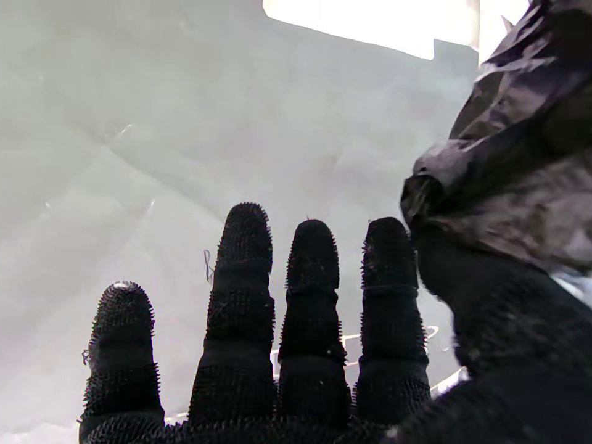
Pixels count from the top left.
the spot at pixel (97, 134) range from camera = 34.2 cm.
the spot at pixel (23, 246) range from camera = 31.9 cm.
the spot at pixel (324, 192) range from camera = 48.1 cm.
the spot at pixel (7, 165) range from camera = 31.0 cm.
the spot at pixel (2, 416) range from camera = 31.9 cm.
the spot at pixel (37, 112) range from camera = 31.9 cm.
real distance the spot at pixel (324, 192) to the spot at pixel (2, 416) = 42.7 cm.
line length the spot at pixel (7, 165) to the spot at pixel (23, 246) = 7.6 cm.
